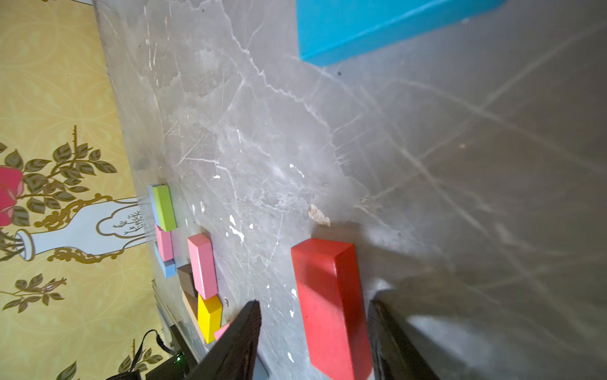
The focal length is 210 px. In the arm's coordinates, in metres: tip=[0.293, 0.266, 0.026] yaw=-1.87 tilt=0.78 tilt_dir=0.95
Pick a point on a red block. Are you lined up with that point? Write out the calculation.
Red block: pixel (325, 273)
Going straight down, the gripper lands at: (319, 306)
Offset right in the image: about 0.004 m
Offset up in the image: about 0.018 m
Image right, in the arm's axes = (cos(yaw), sin(yaw)) = (cos(-1.87), sin(-1.87)) = (-0.295, -0.956)
Image up, in the arm's axes = (-sin(yaw), cos(yaw)) = (0.956, -0.295)
Move = offset right * image right + offset up * image up = 0.004 * (-0.295, -0.956) + 0.018 * (0.956, -0.295) = (0.016, -0.009) m
Target = tip + move = (0.293, 0.266) + (0.016, -0.009) = (0.309, 0.257) m
Length of the move = sqrt(0.016^2 + (-0.009)^2) = 0.018 m
Lined up (within 0.02 m)? 0.018 < 0.02, so yes
